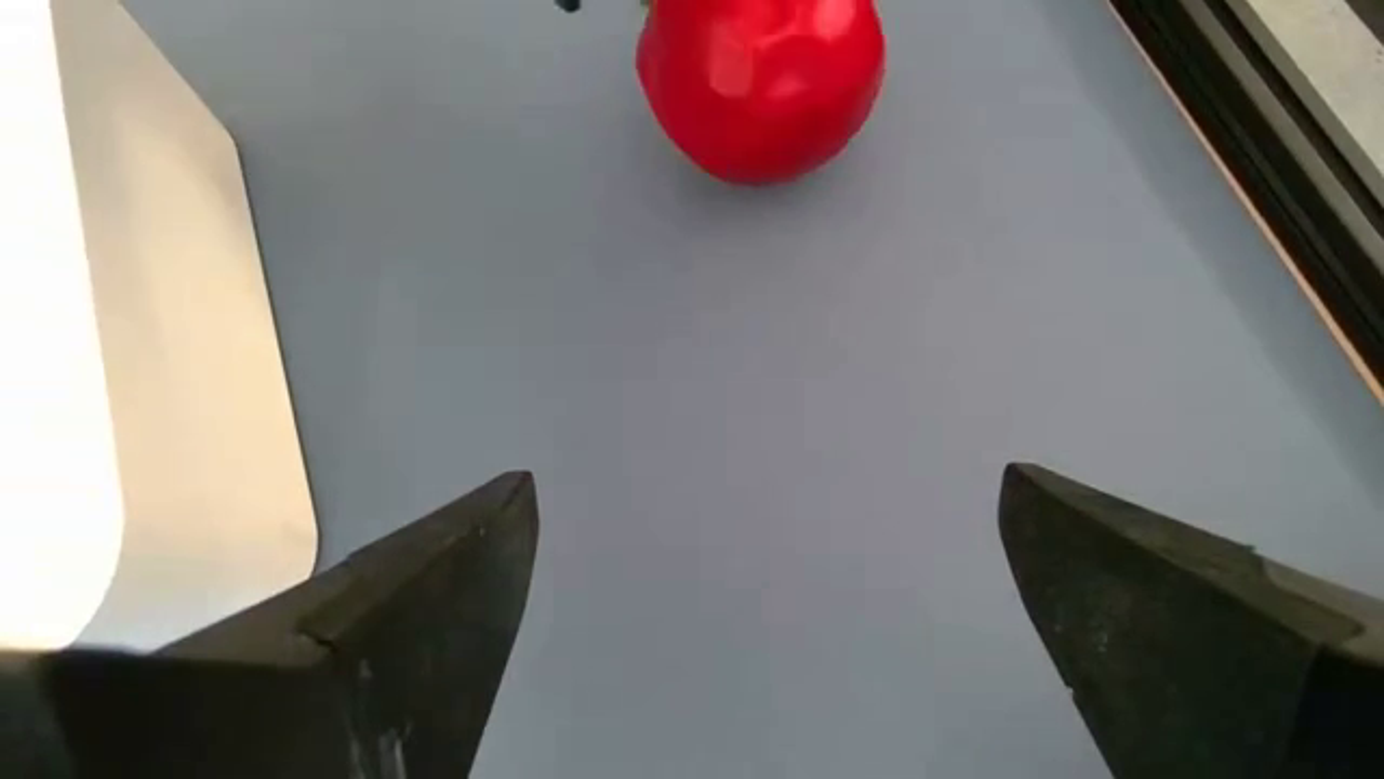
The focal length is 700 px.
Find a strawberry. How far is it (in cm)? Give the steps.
Position in the image: (762, 83)
Edges: (643, 91), (879, 91)
Size in the image = 879 - 643 = 236 px
Actual size ≈ 6.5 cm
Distance from the camera = focal length * actual size / size in the image = 700 * 6.5 / 236 = 19.3 cm
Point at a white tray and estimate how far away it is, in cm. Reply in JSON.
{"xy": [87, 412], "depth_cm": 12.8}
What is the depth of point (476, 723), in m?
0.086
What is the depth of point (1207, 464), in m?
0.199
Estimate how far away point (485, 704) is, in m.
0.088
